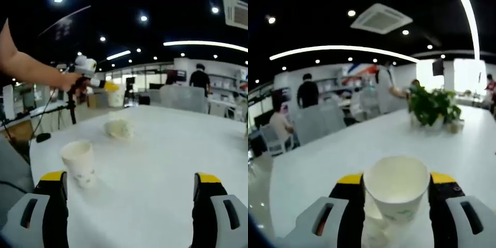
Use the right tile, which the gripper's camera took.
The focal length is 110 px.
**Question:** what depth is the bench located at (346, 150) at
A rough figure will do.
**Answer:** 0.6 m

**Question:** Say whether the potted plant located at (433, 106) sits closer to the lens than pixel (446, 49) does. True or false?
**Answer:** true

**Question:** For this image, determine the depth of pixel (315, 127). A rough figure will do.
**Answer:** 0.8 m

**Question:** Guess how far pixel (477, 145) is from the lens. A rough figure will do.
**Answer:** 0.4 m

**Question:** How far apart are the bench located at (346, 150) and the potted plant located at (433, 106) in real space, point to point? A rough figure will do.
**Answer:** 0.6 m

